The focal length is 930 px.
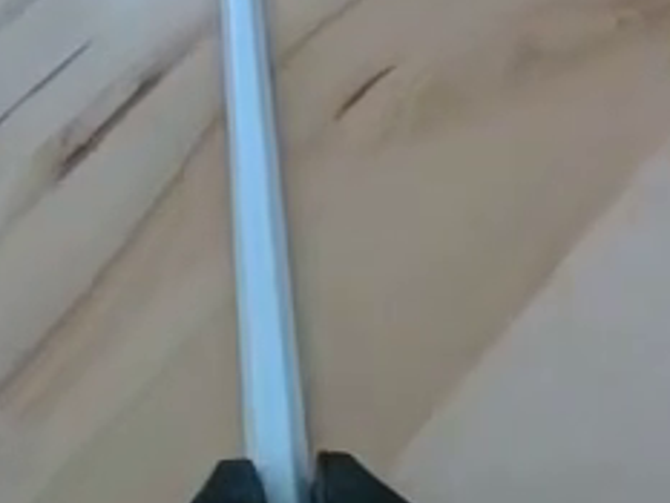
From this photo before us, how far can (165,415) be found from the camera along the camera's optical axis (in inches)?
3.72

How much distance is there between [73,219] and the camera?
0.12 m

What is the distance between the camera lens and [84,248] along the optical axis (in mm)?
114

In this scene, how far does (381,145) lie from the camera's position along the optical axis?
12.1 centimetres

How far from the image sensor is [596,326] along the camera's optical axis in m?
0.10

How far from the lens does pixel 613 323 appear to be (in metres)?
0.10

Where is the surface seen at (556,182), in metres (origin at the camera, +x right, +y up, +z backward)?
(0.025, 0.008, -0.113)

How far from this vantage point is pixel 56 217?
0.391ft

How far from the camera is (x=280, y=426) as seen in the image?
9.3 centimetres

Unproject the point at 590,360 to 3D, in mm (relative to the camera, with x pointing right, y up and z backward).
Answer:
(26, -11, -99)

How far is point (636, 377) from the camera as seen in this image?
0.10 m

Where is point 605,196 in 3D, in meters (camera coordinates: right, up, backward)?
(0.030, 0.006, -0.111)
